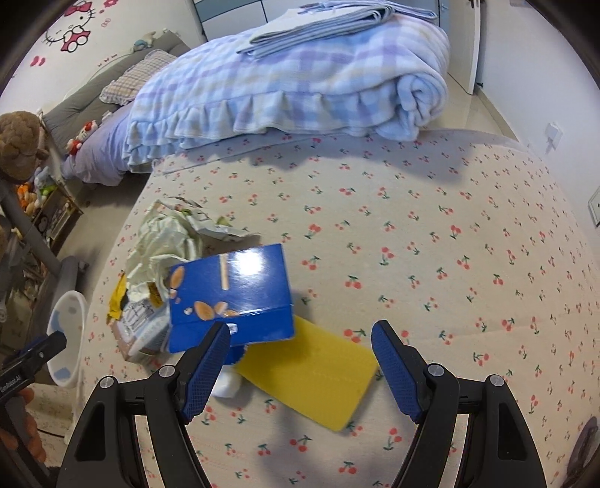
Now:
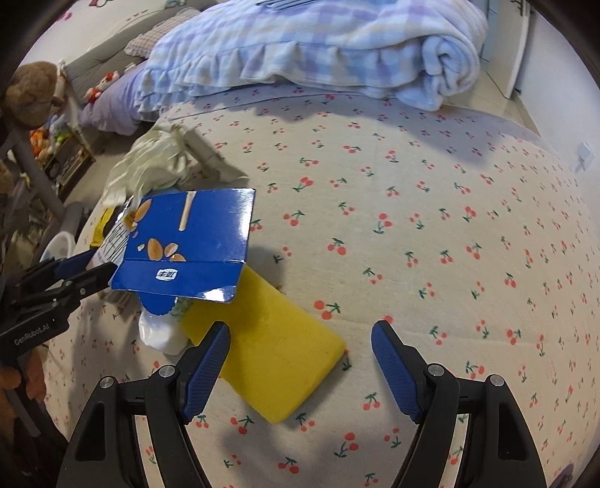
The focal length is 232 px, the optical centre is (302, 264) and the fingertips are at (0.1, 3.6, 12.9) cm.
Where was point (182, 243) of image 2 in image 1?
[230, 300]
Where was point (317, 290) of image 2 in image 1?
[343, 321]
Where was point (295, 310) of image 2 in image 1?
[330, 339]
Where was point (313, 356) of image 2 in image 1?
[352, 374]
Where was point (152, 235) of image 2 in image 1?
[197, 299]
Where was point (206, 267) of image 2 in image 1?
[260, 315]
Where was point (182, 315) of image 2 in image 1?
[238, 360]
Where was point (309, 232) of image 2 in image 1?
[327, 274]
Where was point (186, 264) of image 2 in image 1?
[240, 317]
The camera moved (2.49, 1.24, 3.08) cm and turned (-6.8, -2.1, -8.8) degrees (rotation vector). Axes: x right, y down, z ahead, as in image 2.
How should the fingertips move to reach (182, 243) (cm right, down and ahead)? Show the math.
In image 1: (230, 300)
Lens distortion: too large to triangulate
Depth by eye ≈ 11.9 cm
Right of the camera ≈ -6.8 cm
Down from the camera ≈ -1.2 cm
From the fingertips = (right, down, depth) - fingertips = (-6.8, -1.2, 11.9) - (0.1, 3.6, 12.9) = (-6.9, -4.8, -1.0) cm
Is that point where the fingertips would close? no
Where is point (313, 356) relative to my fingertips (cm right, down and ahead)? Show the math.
In image 1: (352, 374)
Lens distortion: too large to triangulate
Depth by eye ≈ 11.0 cm
Right of the camera ≈ 0.6 cm
Down from the camera ≈ 4.6 cm
From the fingertips = (right, down, depth) - fingertips = (0.6, 4.6, 11.0) - (0.1, 3.6, 12.9) = (0.5, 1.0, -1.9) cm
Is that point where the fingertips would close? yes
